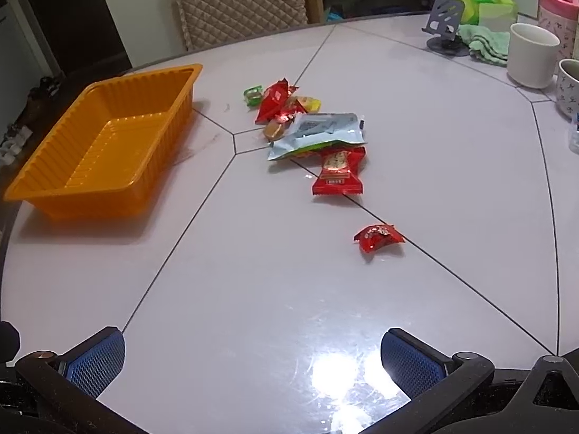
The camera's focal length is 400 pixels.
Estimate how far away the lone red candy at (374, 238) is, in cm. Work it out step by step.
True size ≈ 3.9 cm
Endpoints: (357, 245), (397, 230)
Apparent size = √((397 − 357)² + (245 − 230)²) = 43 px
Depth = focal length × true size ÷ apparent size = 400 × 3.9 ÷ 43 = 36.3 cm
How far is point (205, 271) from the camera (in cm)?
38.2
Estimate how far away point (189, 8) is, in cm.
116.4
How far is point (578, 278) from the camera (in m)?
0.279
